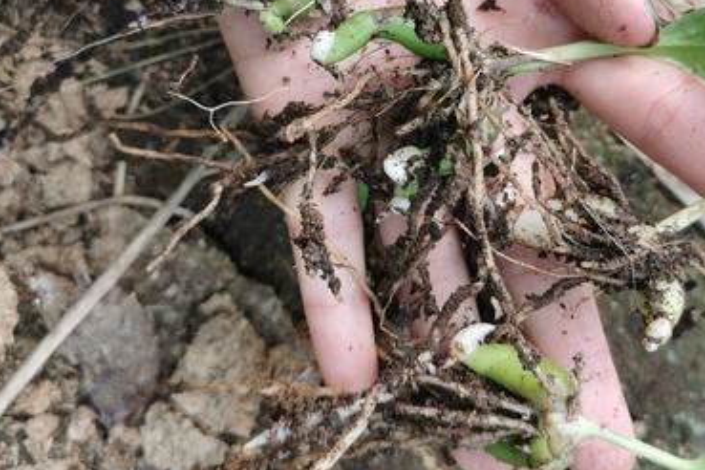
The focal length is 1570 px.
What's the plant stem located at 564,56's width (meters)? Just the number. 0.004
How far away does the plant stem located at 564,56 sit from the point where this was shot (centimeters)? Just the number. 34.2
